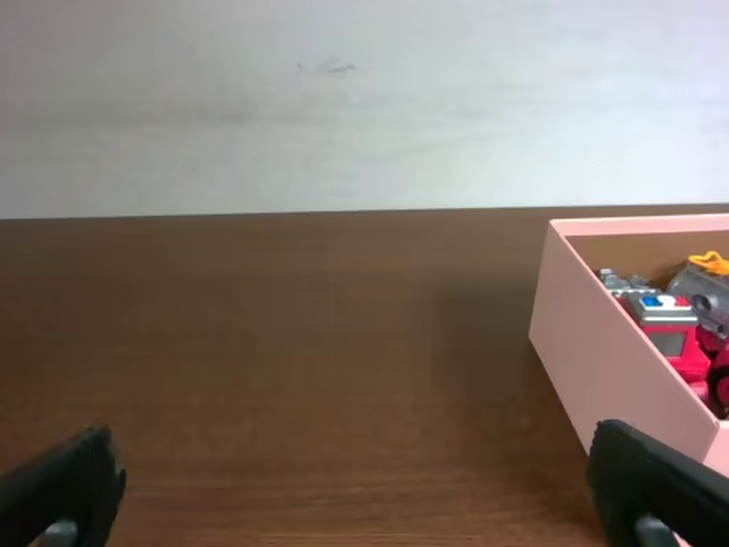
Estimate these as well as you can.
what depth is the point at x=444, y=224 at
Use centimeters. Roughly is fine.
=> 59 centimetres or so.
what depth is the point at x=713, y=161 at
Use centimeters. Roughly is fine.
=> 59 centimetres or so.
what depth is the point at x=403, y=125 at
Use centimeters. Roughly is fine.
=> 58 centimetres or so.
